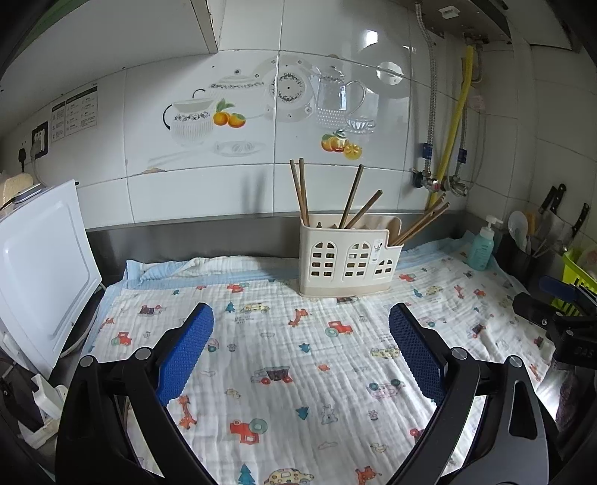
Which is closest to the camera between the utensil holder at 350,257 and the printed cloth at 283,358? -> The printed cloth
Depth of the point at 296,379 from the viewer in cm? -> ~26.5 cm
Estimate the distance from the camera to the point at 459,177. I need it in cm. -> ~53.4 cm
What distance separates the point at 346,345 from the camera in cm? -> ~32.2 cm
